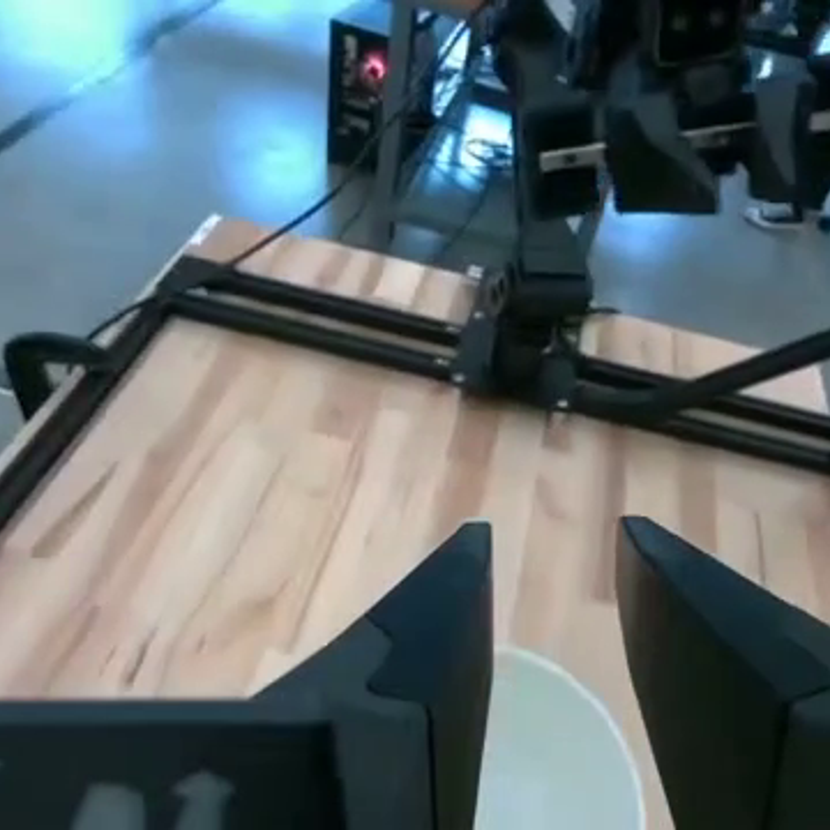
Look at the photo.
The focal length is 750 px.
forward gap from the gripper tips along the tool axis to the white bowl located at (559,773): 21.2 centimeters.
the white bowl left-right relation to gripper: Right.
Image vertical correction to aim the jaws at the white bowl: Down.
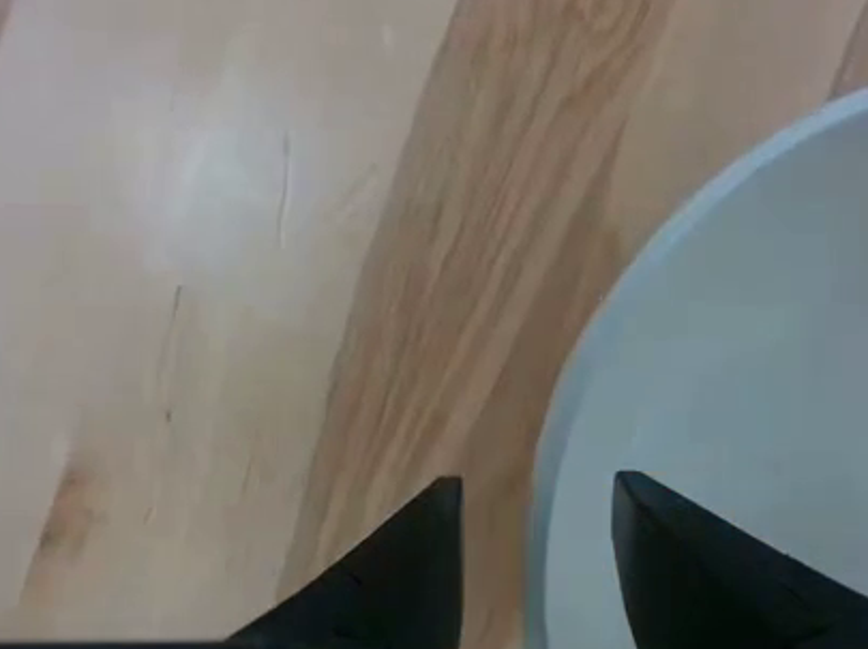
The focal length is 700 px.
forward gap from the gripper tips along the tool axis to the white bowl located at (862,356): 6.0 centimeters.
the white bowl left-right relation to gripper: Right.
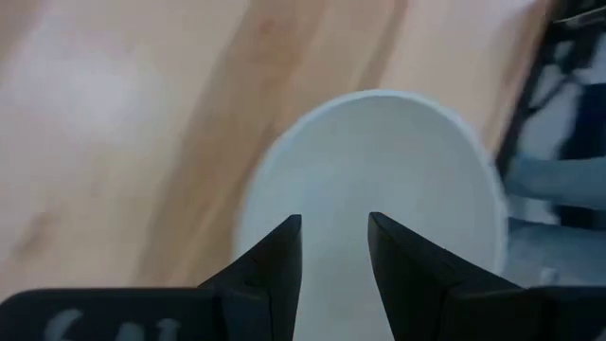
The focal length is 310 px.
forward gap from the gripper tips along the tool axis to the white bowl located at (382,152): 9.7 centimeters.
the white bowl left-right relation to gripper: Right.
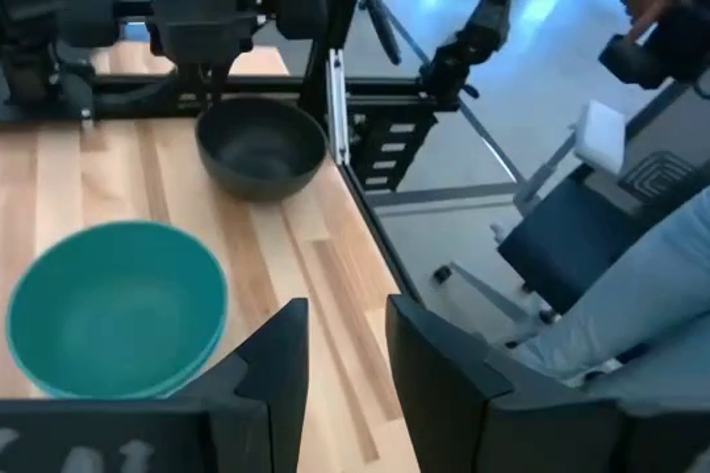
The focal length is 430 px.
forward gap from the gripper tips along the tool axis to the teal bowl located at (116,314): 23.0 centimeters.
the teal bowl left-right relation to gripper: Left.
